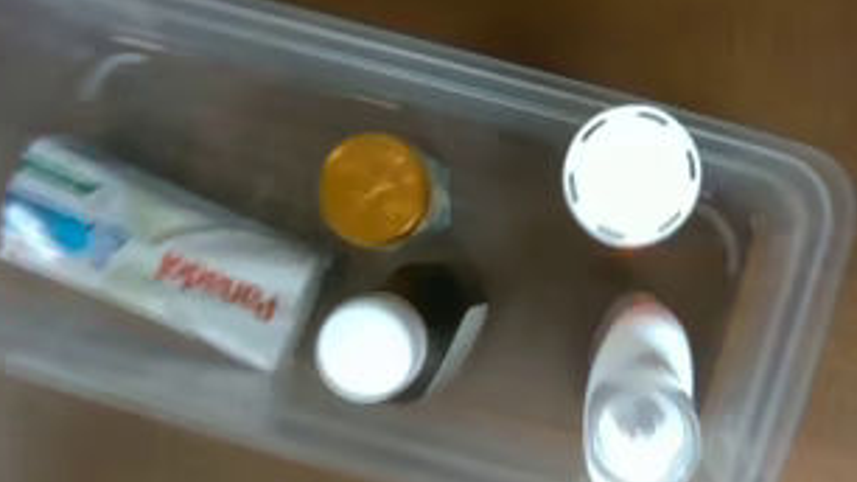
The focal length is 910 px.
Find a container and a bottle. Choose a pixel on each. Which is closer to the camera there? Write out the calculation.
Container: at (23, 43), depth ≈ 38.5 cm
Bottle: at (639, 427), depth ≈ 24.0 cm
Comparison: 24.0 < 38.5
Closer to the camera: bottle
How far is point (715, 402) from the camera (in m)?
0.375
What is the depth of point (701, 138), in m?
0.273
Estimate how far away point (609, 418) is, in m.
0.241
